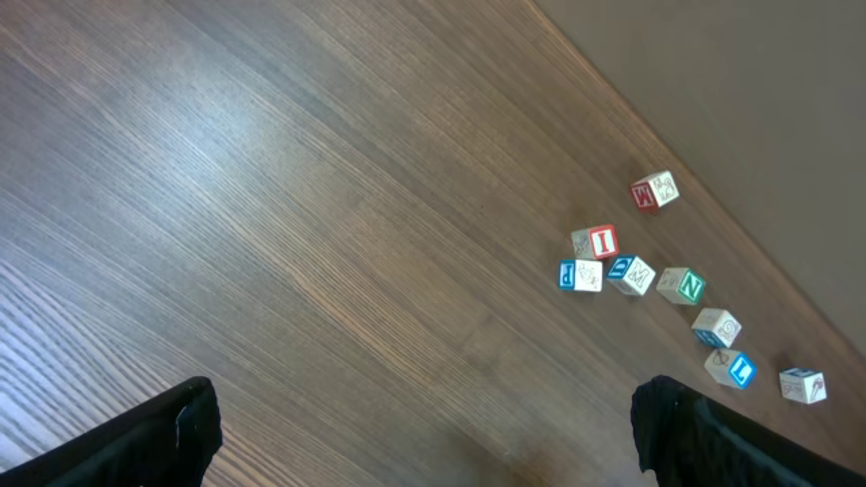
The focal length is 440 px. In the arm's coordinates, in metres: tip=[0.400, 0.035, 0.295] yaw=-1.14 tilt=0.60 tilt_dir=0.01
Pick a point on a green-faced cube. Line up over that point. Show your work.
Green-faced cube: pixel (681, 286)
Spot straight below the gripper: (339, 310)
Offset right in the image ≈ 0.349 m
Offset up in the image ≈ 0.022 m
Image right, in the arm's axes = (cos(yaw), sin(yaw)) = (cos(-1.14), sin(-1.14)) = (0.418, -0.909)
Image up, in the arm's axes = (-sin(yaw), cos(yaw)) = (0.909, 0.418)
Move = offset right × image right + offset up × image up = 0.349 × (0.418, -0.909) + 0.022 × (0.909, 0.418) = (0.166, -0.308) m
Goal = tip + move = (0.400, 0.035) + (0.166, -0.308) = (0.566, -0.273) m
Distance to move = √(0.166² + (-0.308)²) = 0.350 m
Lined up to begin with (within 0.02 m)? 0.350 ≥ 0.02, so no
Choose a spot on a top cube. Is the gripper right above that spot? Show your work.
Top cube: pixel (654, 190)
Spot straight below the gripper: (339, 310)
Offset right in the image ≈ 0.318 m
Offset up in the image ≈ 0.122 m
Image right, in the arm's axes = (cos(yaw), sin(yaw)) = (cos(-1.14), sin(-1.14)) = (0.418, -0.909)
Image up, in the arm's axes = (-sin(yaw), cos(yaw)) = (0.909, 0.418)
Move = offset right × image right + offset up × image up = 0.318 × (0.418, -0.909) + 0.122 × (0.909, 0.418) = (0.244, -0.238) m
Goal = tip + move = (0.400, 0.035) + (0.244, -0.238) = (0.644, -0.203) m
Distance to move = √(0.244² + (-0.238)²) = 0.341 m
Lined up (within 0.02 m)? 0.341 ≥ 0.02, so no
